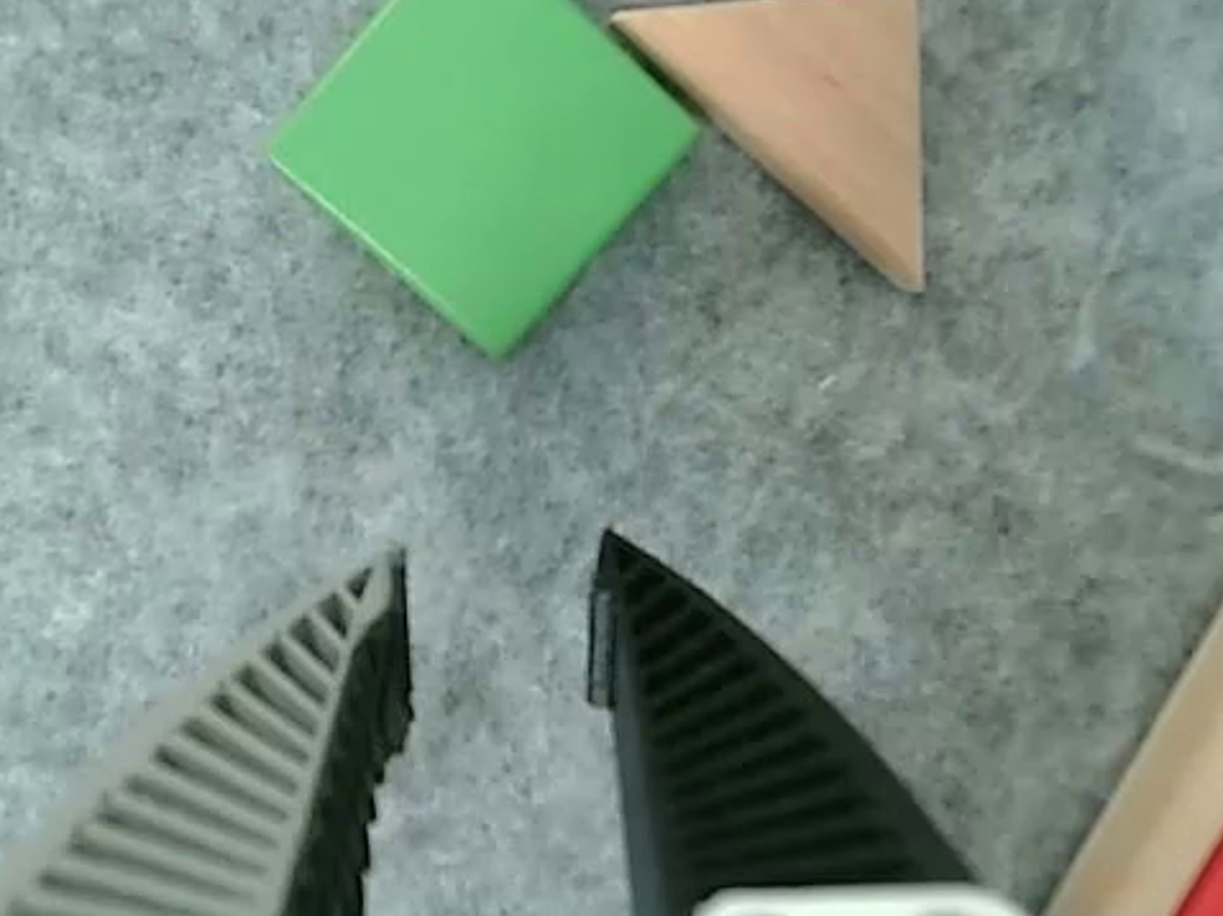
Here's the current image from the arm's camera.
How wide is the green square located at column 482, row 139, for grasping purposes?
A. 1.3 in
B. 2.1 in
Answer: A.
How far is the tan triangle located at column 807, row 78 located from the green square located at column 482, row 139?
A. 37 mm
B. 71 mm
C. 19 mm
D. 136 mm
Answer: A.
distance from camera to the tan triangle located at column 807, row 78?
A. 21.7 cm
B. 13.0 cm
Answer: B.
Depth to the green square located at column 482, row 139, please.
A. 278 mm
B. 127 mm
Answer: B.
